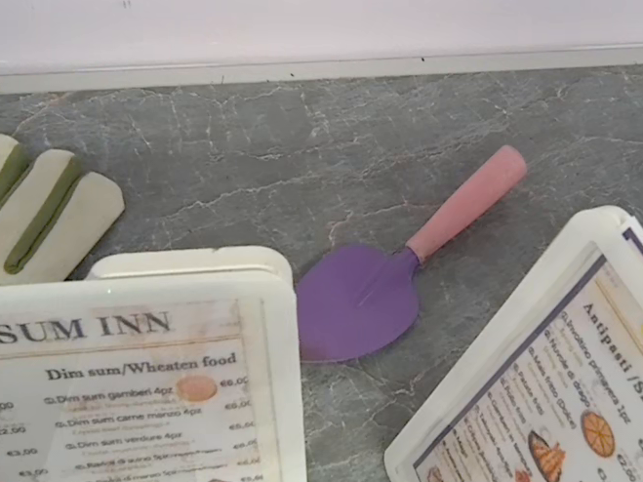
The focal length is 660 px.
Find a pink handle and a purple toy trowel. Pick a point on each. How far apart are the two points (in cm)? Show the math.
Pink handle: at (501, 171), depth ~ 46.9 cm
Purple toy trowel: at (357, 301), depth ~ 43.7 cm
Offset in the image plane ~ 13.1 cm
Depth offset = 46.9 - 43.7 = 3.2 cm
Distance = sqrt(offset in the image plane**2 + depth offset**2) = sqrt(13.1**2 + 3.2**2) = 13.5 cm
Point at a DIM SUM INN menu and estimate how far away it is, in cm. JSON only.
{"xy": [52, 439], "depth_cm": 23.1}
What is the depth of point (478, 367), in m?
0.292
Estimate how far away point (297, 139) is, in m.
0.509
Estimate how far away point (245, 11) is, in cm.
51.3
